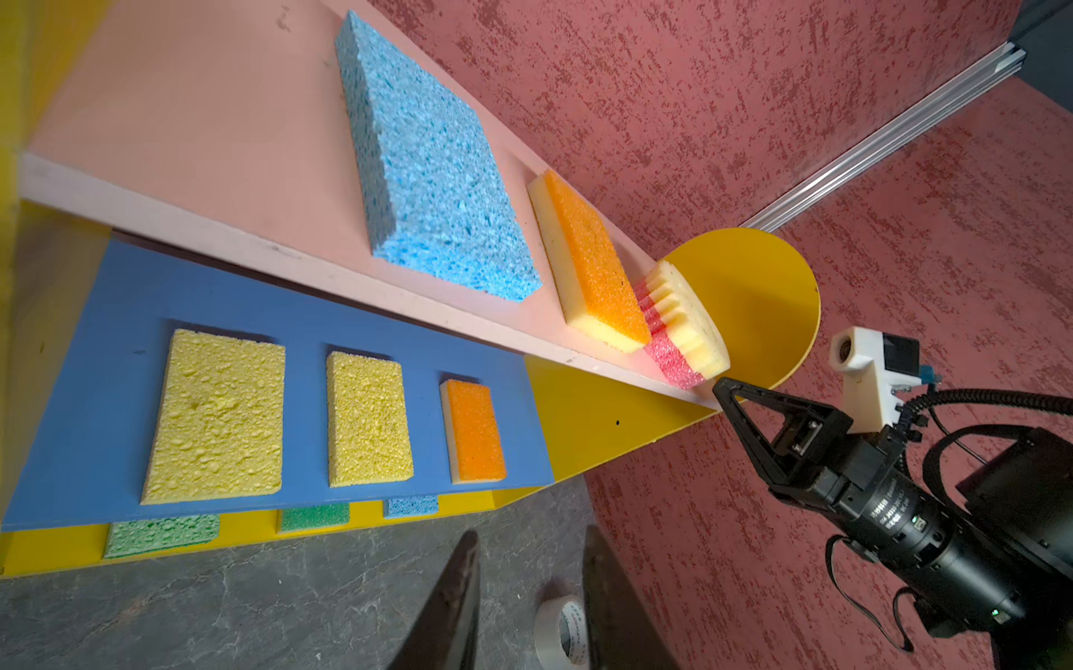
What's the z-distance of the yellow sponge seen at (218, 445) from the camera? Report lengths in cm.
Close to 27.6 cm.
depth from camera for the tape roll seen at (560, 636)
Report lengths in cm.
Depth: 55.6 cm.
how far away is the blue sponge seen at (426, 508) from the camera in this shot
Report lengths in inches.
20.4 in.
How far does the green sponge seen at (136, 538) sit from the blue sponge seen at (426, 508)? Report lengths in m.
roughly 0.284 m
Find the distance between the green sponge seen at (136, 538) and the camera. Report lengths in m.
Close to 0.312 m.
